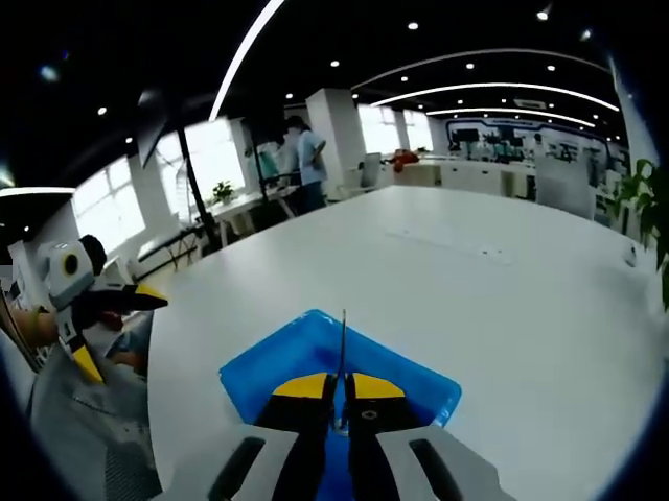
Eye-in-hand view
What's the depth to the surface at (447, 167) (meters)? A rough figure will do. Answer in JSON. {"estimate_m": 2.1}
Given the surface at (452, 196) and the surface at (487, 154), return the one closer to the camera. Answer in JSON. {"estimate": "surface at (452, 196)"}
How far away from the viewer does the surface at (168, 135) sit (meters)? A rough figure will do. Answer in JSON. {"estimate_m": 2.5}
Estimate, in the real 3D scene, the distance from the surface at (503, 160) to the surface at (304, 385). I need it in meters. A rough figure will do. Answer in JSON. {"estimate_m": 5.1}
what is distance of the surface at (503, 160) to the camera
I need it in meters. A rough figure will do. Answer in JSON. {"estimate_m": 3.1}
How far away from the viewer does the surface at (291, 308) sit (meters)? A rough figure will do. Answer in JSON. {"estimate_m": 0.3}
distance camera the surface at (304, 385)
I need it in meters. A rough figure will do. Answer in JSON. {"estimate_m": 0.1}
